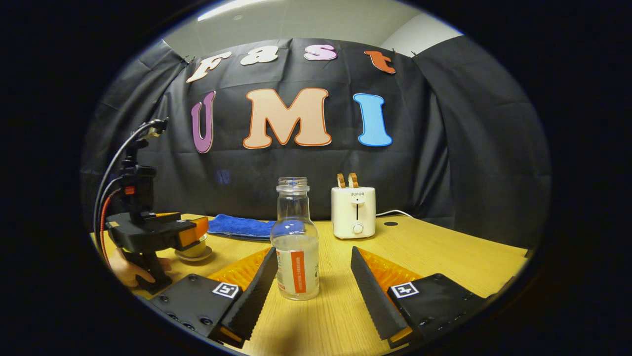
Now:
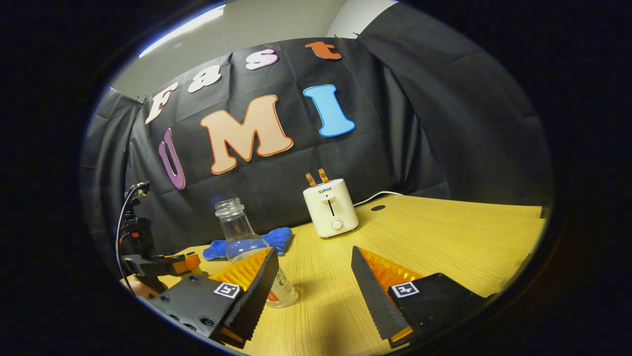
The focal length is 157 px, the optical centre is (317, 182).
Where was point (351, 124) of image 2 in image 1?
[389, 140]
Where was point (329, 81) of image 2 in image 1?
[379, 93]
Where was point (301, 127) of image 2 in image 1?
[343, 128]
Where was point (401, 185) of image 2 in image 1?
[414, 209]
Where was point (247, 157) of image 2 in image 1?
[283, 141]
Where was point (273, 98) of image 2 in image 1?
[325, 93]
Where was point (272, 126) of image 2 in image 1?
[316, 119]
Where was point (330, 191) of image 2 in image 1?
[361, 196]
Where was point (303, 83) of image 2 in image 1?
[355, 88]
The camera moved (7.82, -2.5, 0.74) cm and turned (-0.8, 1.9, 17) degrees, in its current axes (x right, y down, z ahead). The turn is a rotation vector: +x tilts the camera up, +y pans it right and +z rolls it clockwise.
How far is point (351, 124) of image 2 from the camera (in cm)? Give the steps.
Same point in image 1: (389, 140)
Lens distortion: too large to triangulate
Depth ≈ 63.9 cm
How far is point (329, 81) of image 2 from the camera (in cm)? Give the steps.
Same point in image 1: (379, 93)
Lens distortion: too large to triangulate
Depth ≈ 63.6 cm
